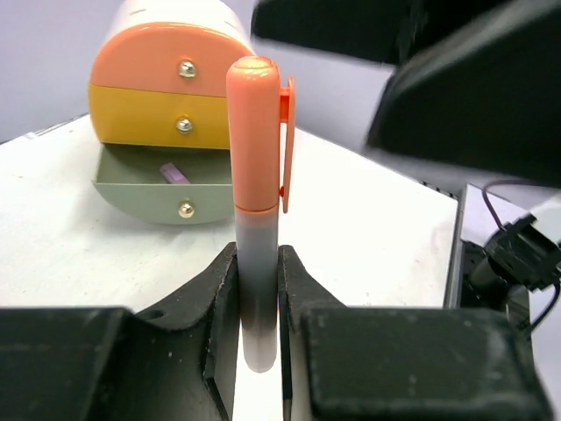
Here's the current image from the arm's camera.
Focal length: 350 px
the point at column 229, row 21 range from camera (inches) = 17.6
the point at column 34, row 46 depth (inches) = 21.9
closer to viewer the point at column 273, row 65 vs the point at column 203, row 55 = point at column 273, row 65
the point at column 463, row 160 vs the point at column 485, row 198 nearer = point at column 463, row 160
